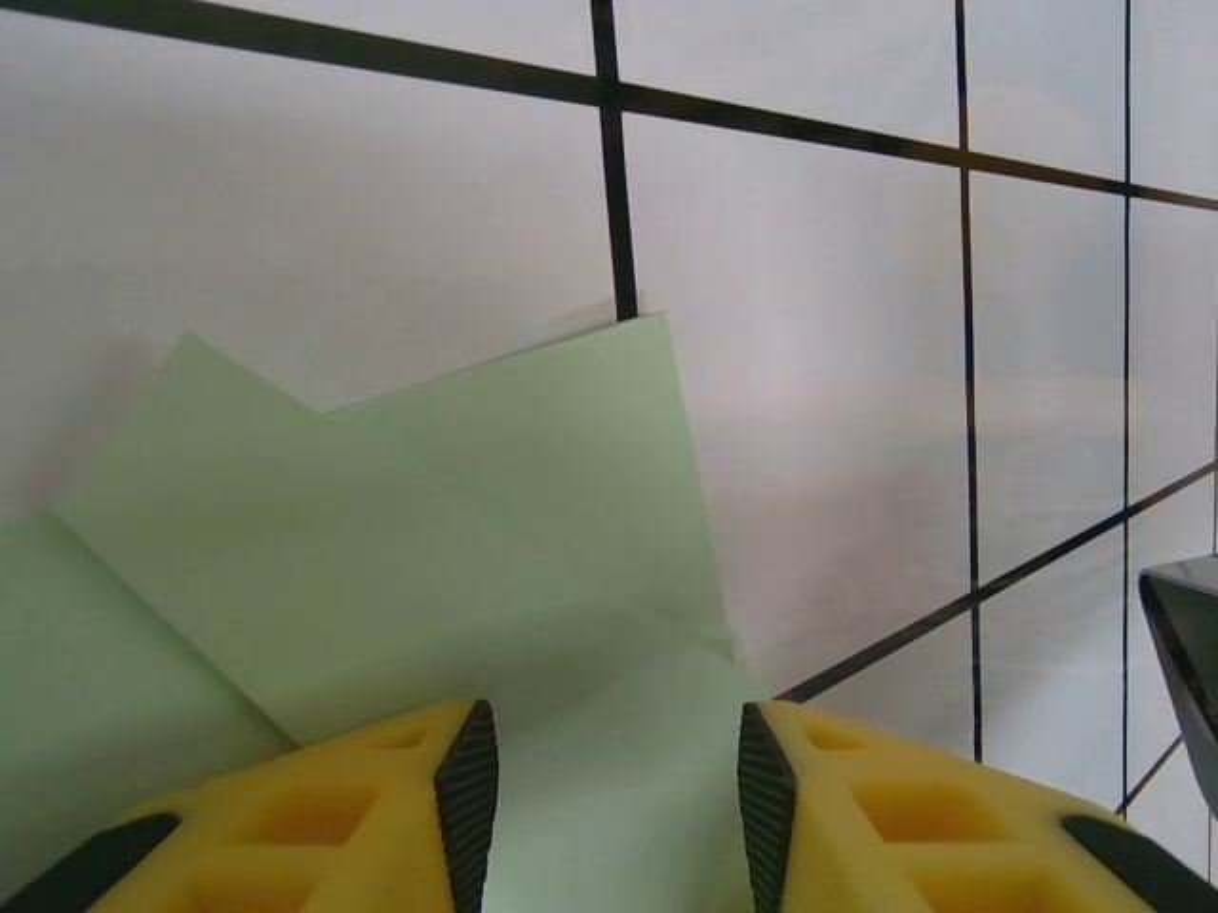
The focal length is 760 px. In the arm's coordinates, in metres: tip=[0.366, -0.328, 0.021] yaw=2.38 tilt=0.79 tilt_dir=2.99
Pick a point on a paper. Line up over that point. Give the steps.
Paper: pixel (381, 552)
Where the gripper would land: (556, 706)
Offset right in the image ~ -0.026 m
Offset up in the image ~ 0.024 m
Image right, in the arm's axes = (cos(yaw), sin(yaw)) = (cos(2.38), sin(2.38)) = (-0.724, 0.690)
Image up, in the arm's axes = (-sin(yaw), cos(yaw)) = (-0.690, -0.724)
Move = offset right * image right + offset up * image up = -0.026 * (-0.724, 0.690) + 0.024 * (-0.690, -0.724) = (0.002, -0.035) m
New position = tip + move = (0.366, -0.328) + (0.002, -0.035) = (0.368, -0.363) m
Length of the move = sqrt(0.002**2 + (-0.035)**2) = 0.035 m
Lined up before the move (within 0.02 m)? 0.035 >= 0.02, so no
